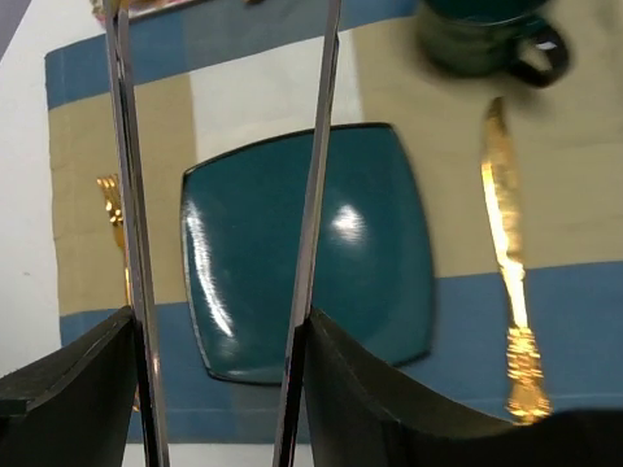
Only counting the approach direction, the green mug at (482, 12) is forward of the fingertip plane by 27.9 centimetres.
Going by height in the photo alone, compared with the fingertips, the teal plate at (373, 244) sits higher.
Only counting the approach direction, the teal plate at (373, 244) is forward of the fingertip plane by 15.7 centimetres.
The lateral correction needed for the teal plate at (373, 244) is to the right.
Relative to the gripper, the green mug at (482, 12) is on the right.
